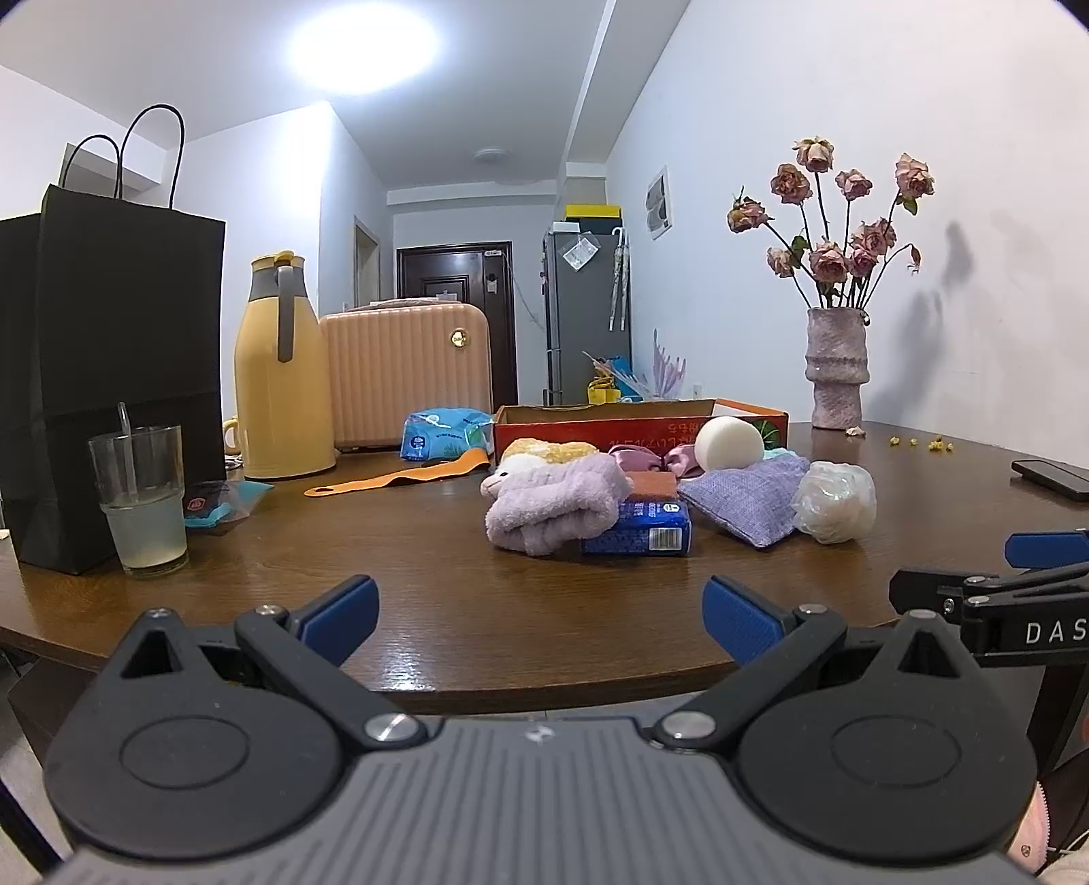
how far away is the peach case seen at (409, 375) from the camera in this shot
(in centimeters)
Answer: 80.1
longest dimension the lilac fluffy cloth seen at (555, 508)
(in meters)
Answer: 0.106
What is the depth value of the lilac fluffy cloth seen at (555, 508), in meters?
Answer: 0.323
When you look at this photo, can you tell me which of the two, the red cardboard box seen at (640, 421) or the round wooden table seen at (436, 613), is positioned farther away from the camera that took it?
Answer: red cardboard box
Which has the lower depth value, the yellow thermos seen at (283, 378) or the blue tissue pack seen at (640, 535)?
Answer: blue tissue pack
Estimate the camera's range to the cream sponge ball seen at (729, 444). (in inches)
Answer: 17.0
